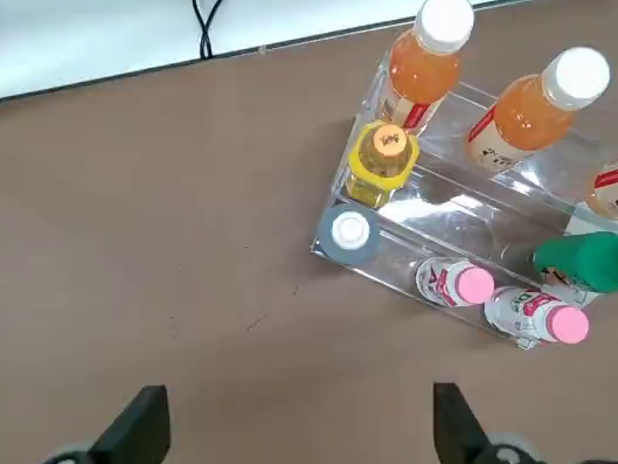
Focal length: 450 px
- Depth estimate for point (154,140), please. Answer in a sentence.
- It's 717 mm away.
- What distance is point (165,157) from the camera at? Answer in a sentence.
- I'd estimate 714 mm.
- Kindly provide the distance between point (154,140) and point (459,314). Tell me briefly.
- Straight line: 540 mm.
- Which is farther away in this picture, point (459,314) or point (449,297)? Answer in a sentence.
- Point (459,314) sits farther back.
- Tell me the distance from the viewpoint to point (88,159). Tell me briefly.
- Maybe 721 mm.
